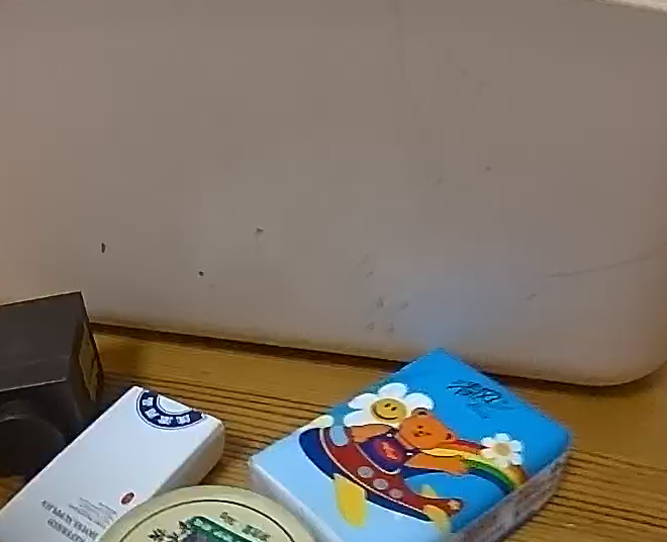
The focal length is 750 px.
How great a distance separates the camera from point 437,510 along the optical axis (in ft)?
0.508

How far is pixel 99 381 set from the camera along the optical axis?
0.217 meters

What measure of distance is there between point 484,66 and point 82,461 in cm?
13.2

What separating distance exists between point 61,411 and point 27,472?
0.022 m

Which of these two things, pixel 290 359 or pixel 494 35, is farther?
pixel 290 359

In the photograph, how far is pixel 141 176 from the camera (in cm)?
19.0

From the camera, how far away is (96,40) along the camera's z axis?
16.6 centimetres

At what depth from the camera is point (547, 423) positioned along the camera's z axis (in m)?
0.177

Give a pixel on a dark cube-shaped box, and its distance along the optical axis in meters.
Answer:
(28,378), 0.180 meters

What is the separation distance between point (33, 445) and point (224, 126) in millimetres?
94

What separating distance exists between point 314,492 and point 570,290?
0.082m

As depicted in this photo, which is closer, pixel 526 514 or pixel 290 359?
pixel 526 514

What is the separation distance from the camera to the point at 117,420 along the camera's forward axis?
190 mm

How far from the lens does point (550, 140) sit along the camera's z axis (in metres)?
0.161

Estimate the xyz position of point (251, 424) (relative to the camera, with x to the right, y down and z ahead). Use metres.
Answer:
(-0.023, 0.042, 0.207)

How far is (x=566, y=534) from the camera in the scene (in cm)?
17.3

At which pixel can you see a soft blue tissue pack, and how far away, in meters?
[412, 479], 0.162 meters

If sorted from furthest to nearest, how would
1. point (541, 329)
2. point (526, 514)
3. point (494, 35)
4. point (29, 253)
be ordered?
point (29, 253)
point (541, 329)
point (526, 514)
point (494, 35)

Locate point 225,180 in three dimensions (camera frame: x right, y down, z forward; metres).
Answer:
(-0.026, -0.023, 0.185)

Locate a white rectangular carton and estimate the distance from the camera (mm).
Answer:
[104, 489], 170 mm
